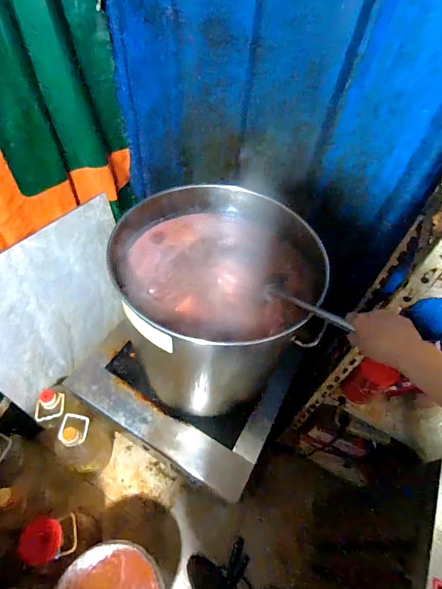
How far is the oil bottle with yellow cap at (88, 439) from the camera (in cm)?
113.3
